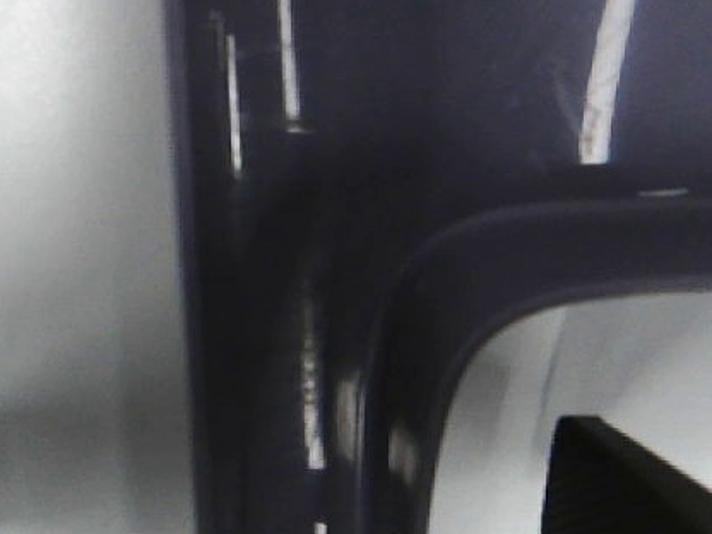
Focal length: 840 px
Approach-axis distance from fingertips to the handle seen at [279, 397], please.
0.006 metres
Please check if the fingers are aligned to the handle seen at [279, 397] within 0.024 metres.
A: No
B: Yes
B: Yes
